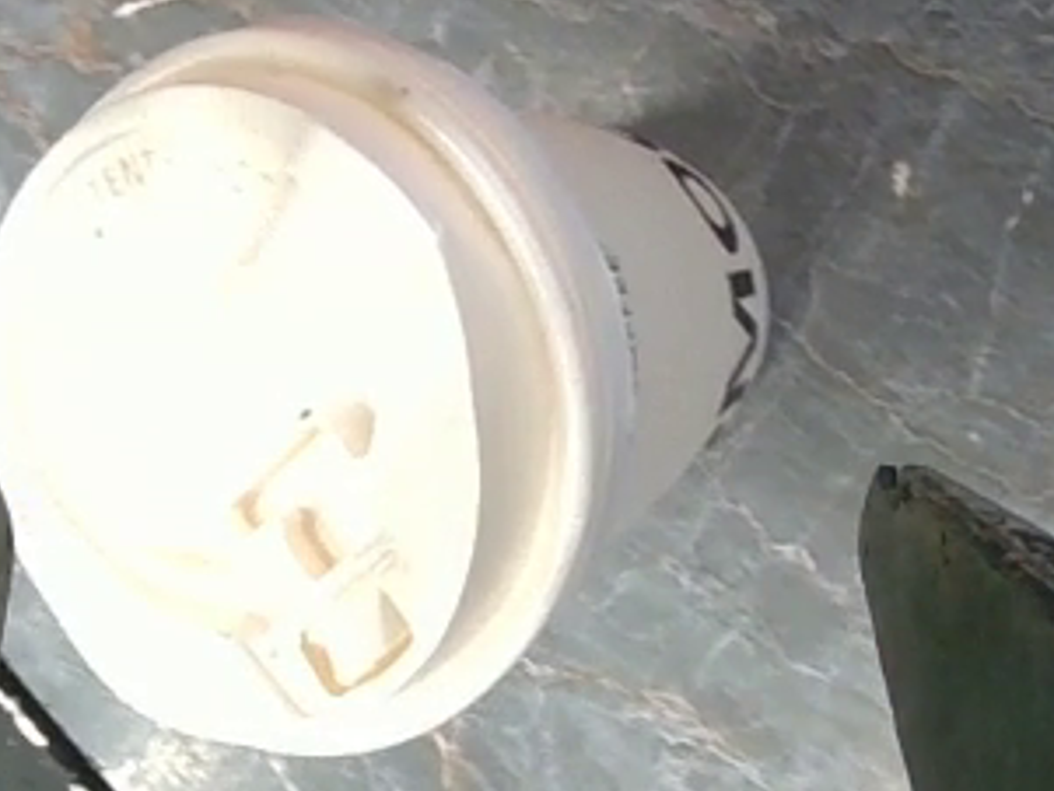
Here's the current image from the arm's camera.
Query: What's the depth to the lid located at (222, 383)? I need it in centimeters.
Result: Maybe 17.7 centimeters.
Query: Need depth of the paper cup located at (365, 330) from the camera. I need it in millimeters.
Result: I'd say 165 millimeters.
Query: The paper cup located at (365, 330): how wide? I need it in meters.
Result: Around 0.080 meters, I'd say.
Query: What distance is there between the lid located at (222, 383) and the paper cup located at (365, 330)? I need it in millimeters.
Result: Straight line: 22 millimeters.
